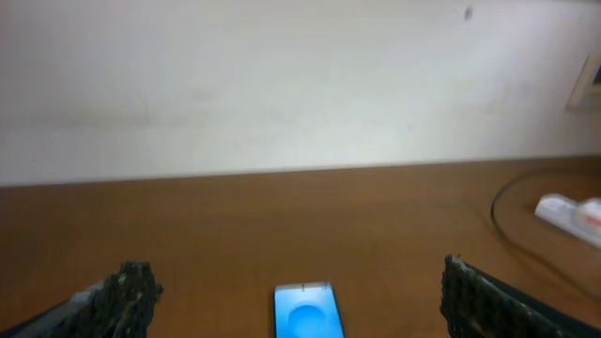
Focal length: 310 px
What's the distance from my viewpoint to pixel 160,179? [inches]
About 24.5 inches from the camera.
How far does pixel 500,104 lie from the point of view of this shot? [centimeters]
About 71.1 centimeters.
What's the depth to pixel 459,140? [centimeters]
About 73.7 centimeters.
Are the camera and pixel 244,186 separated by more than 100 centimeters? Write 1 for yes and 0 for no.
0
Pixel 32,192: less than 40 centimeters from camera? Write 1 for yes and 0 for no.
0
